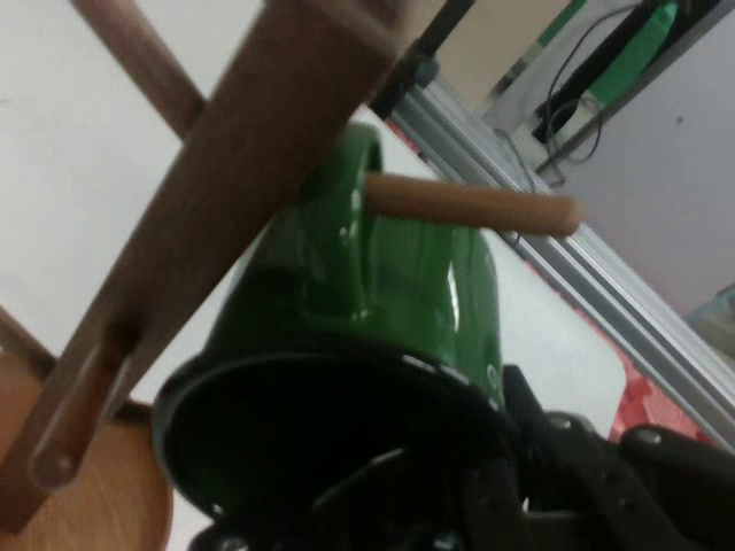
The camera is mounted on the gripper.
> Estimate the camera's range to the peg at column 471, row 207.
13.6 centimetres.
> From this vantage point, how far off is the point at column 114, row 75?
52.3 centimetres.
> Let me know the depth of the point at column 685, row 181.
97.1 centimetres.
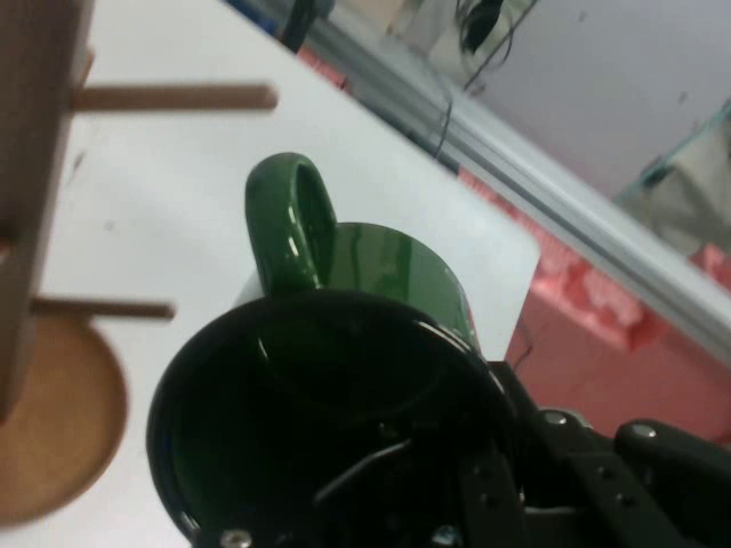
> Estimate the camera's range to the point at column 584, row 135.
108.6 centimetres.
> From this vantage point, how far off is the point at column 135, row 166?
56.0 centimetres.
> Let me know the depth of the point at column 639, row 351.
115.6 centimetres.
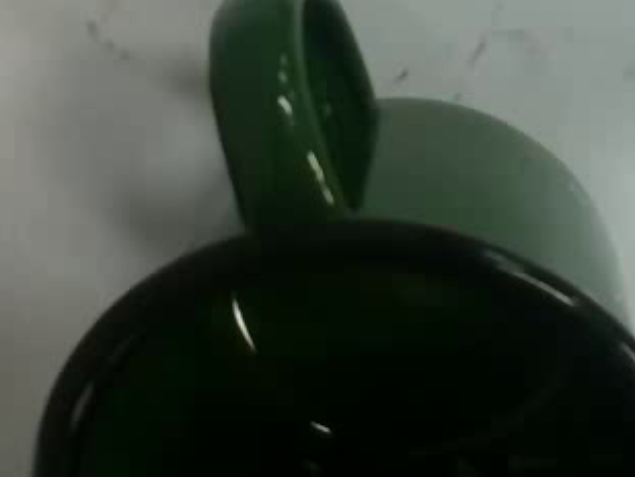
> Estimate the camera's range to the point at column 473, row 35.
25.2 centimetres.
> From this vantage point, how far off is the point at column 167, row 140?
26.4 centimetres.
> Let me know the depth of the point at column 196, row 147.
26.3 centimetres.
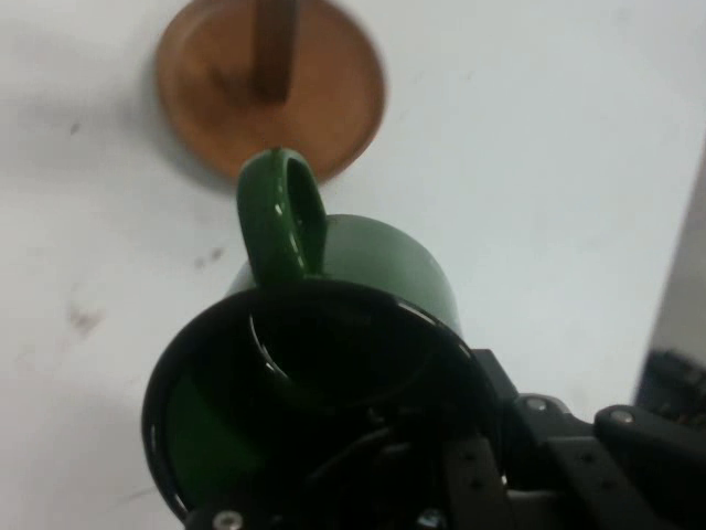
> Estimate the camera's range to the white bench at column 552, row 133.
48.4 centimetres.
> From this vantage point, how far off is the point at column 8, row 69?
42.7 centimetres.
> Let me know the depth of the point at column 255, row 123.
43.2 centimetres.
